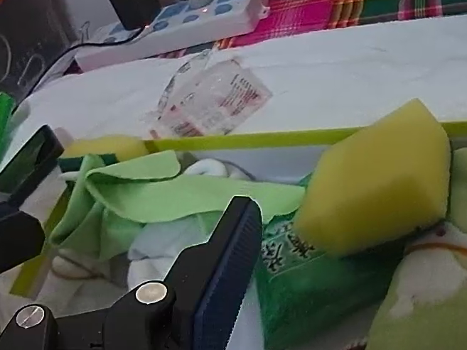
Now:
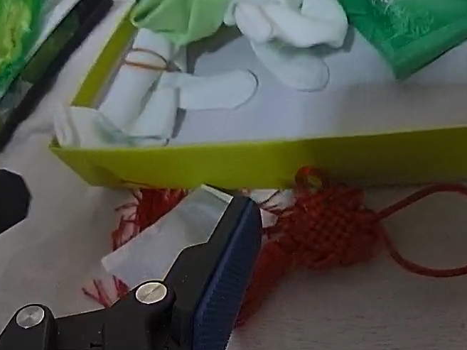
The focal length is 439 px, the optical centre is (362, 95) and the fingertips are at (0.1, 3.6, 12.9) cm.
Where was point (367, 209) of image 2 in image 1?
out of view
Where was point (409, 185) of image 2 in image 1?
out of view
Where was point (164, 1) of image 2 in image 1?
[77, 227]
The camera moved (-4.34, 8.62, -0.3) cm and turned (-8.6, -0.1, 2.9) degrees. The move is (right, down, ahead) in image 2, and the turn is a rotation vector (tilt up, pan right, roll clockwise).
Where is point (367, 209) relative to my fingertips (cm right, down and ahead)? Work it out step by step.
Match in image 1: out of view, so can't triangulate
Depth by eye ≈ 14.1 cm
Right of the camera = (x - centre x) × depth / focal length = (367 - 362) × 14.1 / 439 = 0.2 cm
Down from the camera = (y - centre y) × depth / focal length = (209 - 95) × 14.1 / 439 = 3.7 cm
From the fingertips = (right, down, depth) - fingertips = (0.2, 3.7, 14.1) - (0.1, 3.6, 12.9) = (0.1, 0.1, 1.2) cm
Between the fingers? maybe
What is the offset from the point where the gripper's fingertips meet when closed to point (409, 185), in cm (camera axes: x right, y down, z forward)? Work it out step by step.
Match in image 1: out of view, so can't triangulate
Depth by eye ≈ 14.4 cm
Right of the camera = (x - centre x) × depth / focal length = (409 - 362) × 14.4 / 439 = 1.5 cm
Down from the camera = (y - centre y) × depth / focal length = (185 - 95) × 14.4 / 439 = 3.0 cm
From the fingertips = (right, down, depth) - fingertips = (1.5, 3.0, 14.4) - (0.1, 3.6, 12.9) = (1.4, -0.6, 1.5) cm
Between the fingers? no
